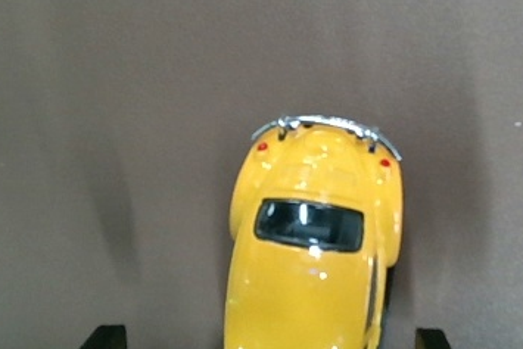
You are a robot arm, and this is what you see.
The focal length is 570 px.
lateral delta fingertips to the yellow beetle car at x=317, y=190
right 0.5 inches
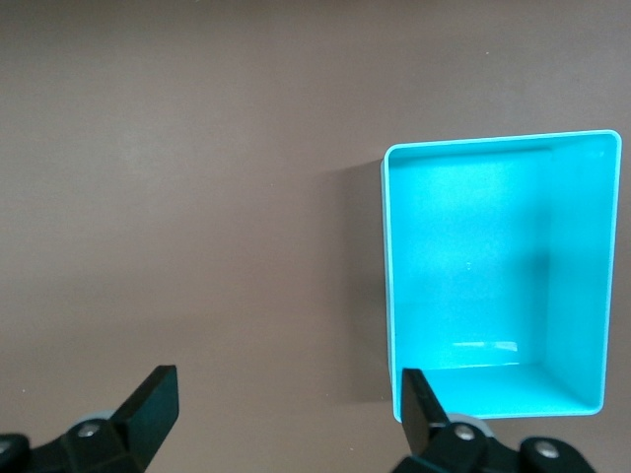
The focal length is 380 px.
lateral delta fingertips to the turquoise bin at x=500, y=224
right 10.0 inches
